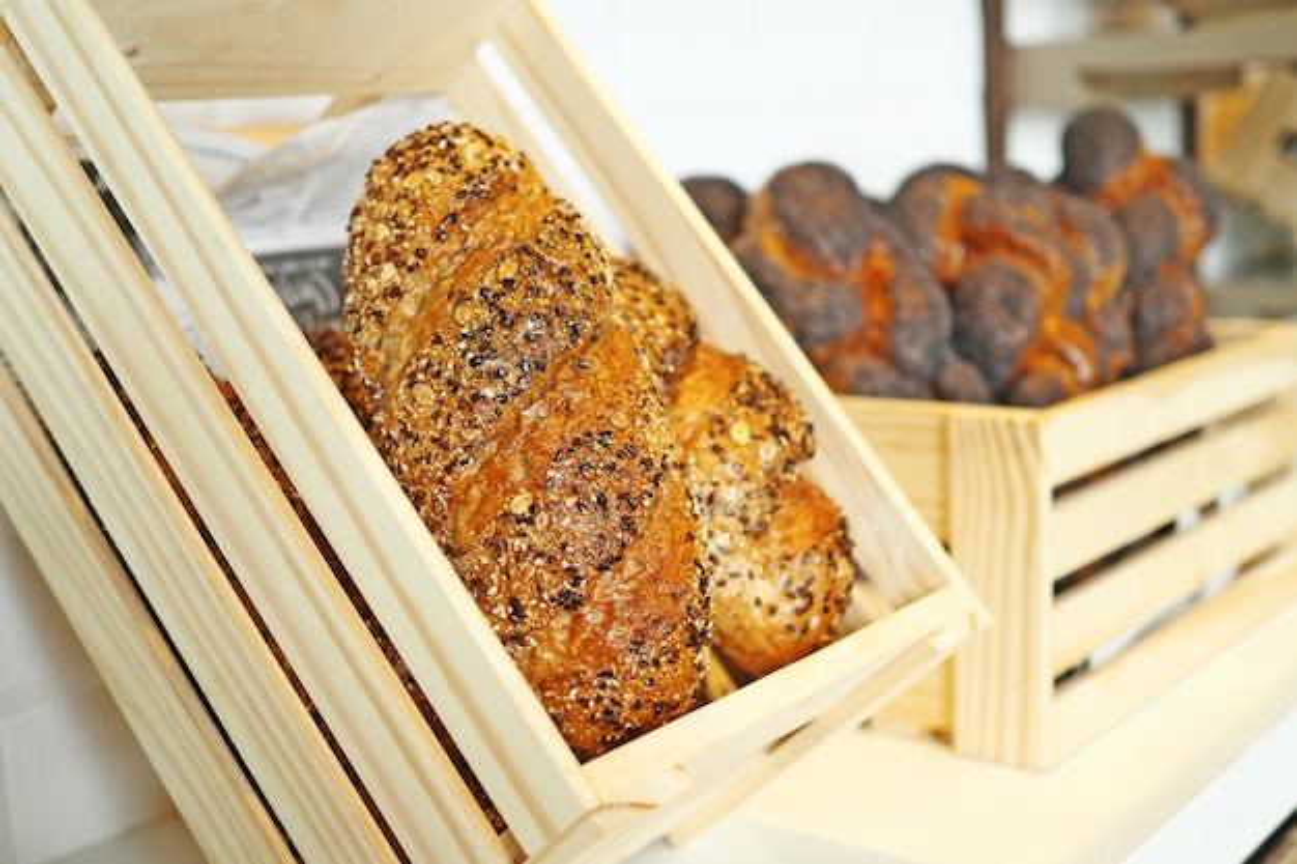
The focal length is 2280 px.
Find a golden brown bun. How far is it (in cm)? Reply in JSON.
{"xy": [531, 427], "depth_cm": 86.5}
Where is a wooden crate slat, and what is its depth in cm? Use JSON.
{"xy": [999, 583], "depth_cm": 113.3}
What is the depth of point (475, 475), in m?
0.86
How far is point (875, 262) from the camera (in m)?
1.26
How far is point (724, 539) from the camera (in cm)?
96.5
